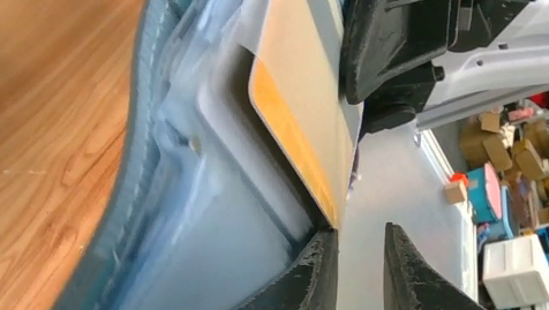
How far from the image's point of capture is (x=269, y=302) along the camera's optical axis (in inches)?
3.39

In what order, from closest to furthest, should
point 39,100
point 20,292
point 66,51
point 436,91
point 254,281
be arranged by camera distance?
point 254,281, point 20,292, point 39,100, point 66,51, point 436,91

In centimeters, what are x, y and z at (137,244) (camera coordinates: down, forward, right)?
(1.7, 10.1, -2.6)

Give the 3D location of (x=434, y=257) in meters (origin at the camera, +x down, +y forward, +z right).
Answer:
(0.154, 0.716, 0.239)

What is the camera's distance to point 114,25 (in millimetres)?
361

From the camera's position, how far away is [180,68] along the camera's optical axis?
0.11 metres

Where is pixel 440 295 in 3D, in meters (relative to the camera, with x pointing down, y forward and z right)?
(0.025, 0.085, 0.030)

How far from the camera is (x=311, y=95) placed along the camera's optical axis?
132 millimetres

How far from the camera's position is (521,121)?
4.43 m

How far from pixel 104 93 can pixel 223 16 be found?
0.25 metres

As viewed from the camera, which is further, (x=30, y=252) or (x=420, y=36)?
(x=30, y=252)

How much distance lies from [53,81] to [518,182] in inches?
169.95

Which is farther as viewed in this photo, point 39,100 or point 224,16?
point 39,100

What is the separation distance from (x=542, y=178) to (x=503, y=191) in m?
0.55

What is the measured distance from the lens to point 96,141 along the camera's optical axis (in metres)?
0.32

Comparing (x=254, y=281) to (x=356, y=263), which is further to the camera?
(x=356, y=263)

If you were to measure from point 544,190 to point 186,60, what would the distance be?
495.3 centimetres

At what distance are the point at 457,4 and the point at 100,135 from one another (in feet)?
0.74

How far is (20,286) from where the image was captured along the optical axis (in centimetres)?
26.4

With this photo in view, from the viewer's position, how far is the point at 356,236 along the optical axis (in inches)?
21.32

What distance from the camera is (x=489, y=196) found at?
3736mm

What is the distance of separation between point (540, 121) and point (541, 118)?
0.04 meters

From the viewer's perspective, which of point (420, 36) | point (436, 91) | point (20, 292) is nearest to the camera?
point (420, 36)
